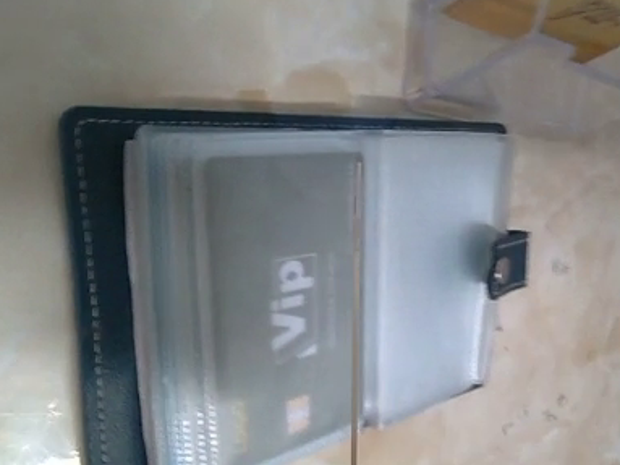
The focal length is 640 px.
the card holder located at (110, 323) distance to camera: 0.154 m.
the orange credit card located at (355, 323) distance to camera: 0.195 m.
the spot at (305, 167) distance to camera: 0.177 m.
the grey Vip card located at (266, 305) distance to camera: 0.173 m.
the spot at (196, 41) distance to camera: 0.167 m.
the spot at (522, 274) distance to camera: 0.238 m.
